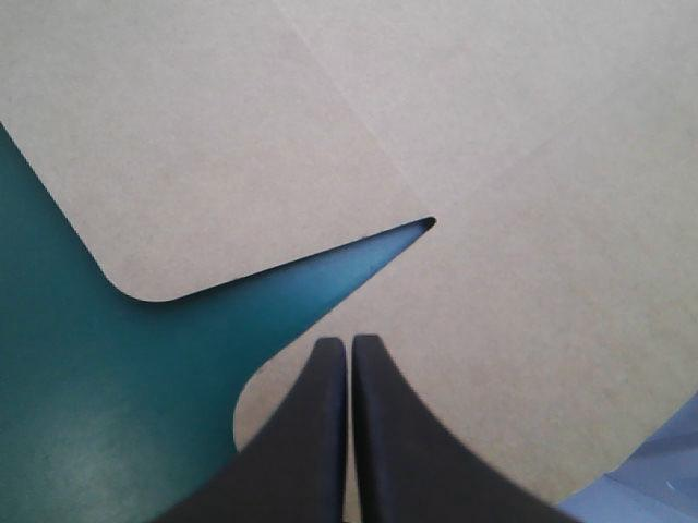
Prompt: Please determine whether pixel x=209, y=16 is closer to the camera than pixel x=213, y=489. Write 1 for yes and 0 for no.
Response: 0

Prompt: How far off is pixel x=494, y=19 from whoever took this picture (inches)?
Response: 7.9 in

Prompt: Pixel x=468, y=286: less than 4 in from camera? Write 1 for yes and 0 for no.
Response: 0

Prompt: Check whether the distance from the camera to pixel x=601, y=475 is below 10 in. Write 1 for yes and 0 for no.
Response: 1

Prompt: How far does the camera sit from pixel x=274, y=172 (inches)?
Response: 7.3 in

